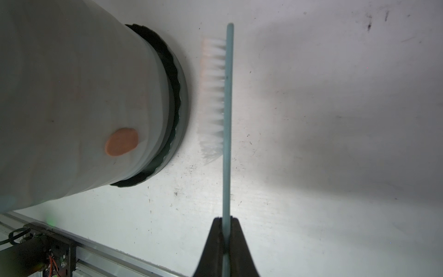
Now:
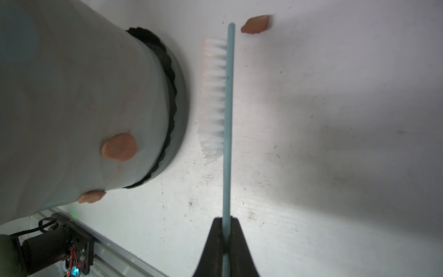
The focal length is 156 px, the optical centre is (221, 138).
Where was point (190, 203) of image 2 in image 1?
[176, 194]
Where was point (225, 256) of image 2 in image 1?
on the gripper
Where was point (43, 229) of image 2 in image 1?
[14, 241]
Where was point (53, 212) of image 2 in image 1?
[25, 223]
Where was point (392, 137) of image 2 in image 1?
[333, 121]
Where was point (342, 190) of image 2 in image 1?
[300, 166]
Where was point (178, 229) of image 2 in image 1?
[165, 219]
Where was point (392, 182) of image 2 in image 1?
[335, 156]
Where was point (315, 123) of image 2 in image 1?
[278, 114]
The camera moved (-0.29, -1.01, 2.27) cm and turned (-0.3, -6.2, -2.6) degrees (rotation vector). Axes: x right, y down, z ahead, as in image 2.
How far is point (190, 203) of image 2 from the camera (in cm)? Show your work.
In image 1: (176, 194)
Lens distortion: small
With the camera's turn undone = (176, 194) rotated by (0.3, 6.2, 2.6) degrees = (191, 190)
Shift in y = 190 - 203 = -13 px
Pixels from centre = 190 - 138 = 52 px
Depth = (focal length * move down - pixels from centre * move ahead) / shift = (156 * (-1.01) - 52 * 2.27) / (-13) = (-157.56 - 118.04) / (-13) = -275.6 / (-13) = 21.2 cm
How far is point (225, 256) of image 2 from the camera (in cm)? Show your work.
In image 1: it moves with the camera, so can't triangulate
Estimated depth ≈ 7.3 cm
